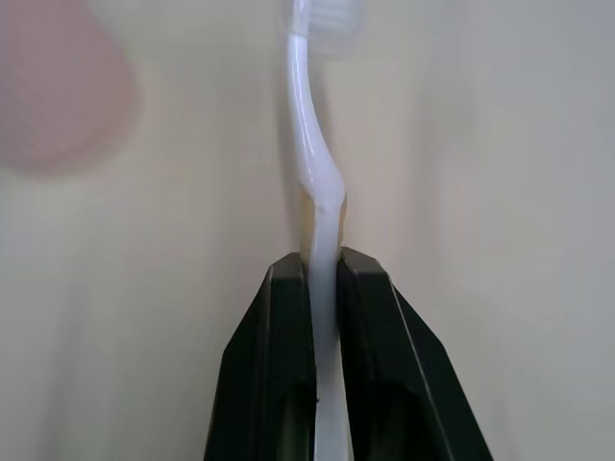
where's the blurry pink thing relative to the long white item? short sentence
The pink thing is to the left of the long white item.

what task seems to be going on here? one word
Grasping

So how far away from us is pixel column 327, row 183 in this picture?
Approximately 9.3 centimetres.

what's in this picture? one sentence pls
A black two-finger gripper is holding what looks like a white toothbrush with tan accents over a pale surface, with a blurry pink object at the upper left.

